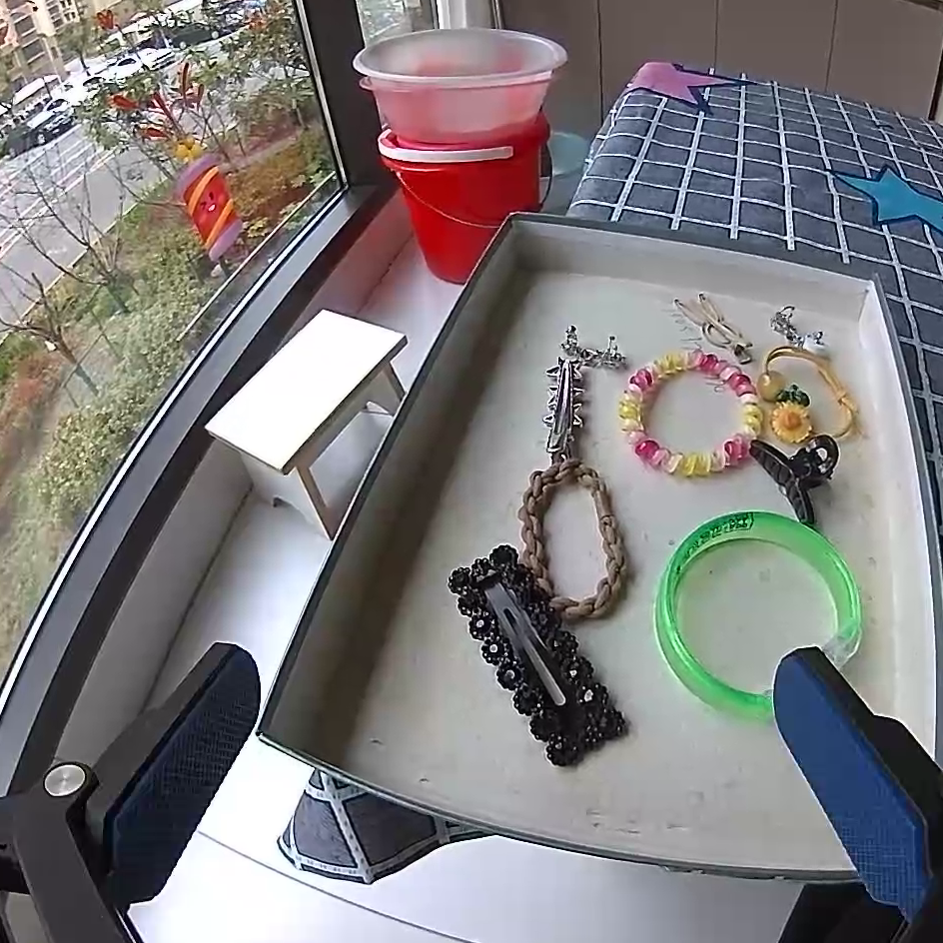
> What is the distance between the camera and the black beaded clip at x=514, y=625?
Approximately 20.6 centimetres
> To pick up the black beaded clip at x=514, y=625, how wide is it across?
Approximately 2.9 centimetres
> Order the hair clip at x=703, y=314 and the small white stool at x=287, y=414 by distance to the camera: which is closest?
The hair clip
